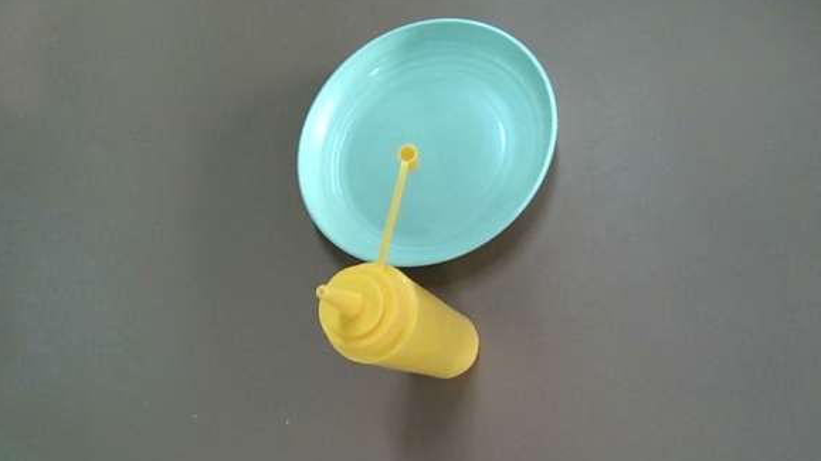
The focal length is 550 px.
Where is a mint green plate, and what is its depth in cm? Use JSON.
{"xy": [451, 87], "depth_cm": 42.2}
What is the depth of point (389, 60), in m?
0.43
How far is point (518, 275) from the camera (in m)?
0.38
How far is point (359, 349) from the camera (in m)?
0.25
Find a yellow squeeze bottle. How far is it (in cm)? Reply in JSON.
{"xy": [382, 321], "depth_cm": 24.1}
